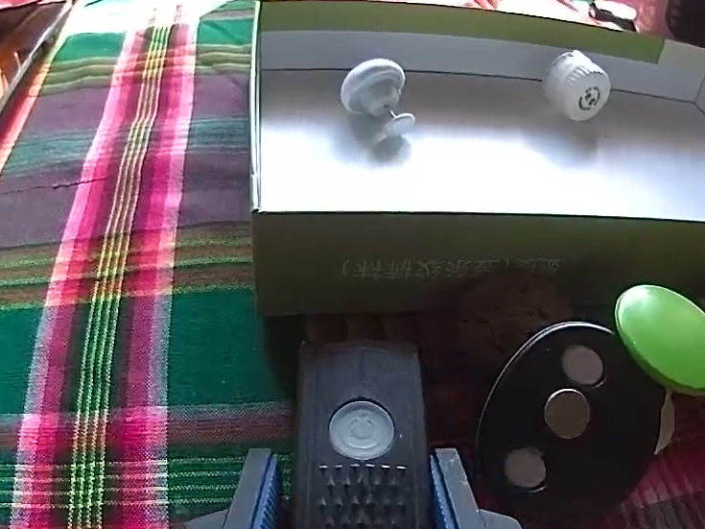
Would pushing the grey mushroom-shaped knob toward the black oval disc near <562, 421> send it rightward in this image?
yes
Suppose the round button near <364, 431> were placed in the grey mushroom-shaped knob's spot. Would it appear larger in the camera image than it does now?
no
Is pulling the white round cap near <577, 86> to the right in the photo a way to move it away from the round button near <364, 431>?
yes
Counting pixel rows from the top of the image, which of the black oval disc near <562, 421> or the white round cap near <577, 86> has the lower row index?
the white round cap
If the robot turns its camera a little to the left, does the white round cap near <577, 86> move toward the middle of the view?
no
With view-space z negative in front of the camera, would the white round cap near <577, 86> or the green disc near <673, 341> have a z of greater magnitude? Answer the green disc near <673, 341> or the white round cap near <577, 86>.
the white round cap
